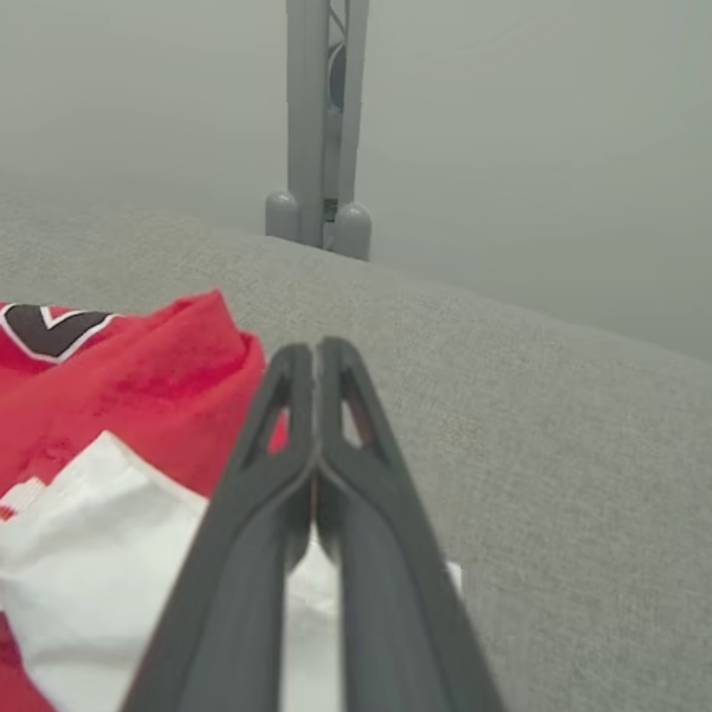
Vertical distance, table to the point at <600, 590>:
0.0 centimetres
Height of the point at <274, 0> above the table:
9.5 centimetres
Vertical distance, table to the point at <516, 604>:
0.0 centimetres
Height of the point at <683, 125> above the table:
5.2 centimetres
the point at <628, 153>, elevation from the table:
2.1 centimetres
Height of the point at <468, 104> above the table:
3.3 centimetres
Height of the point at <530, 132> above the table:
2.0 centimetres
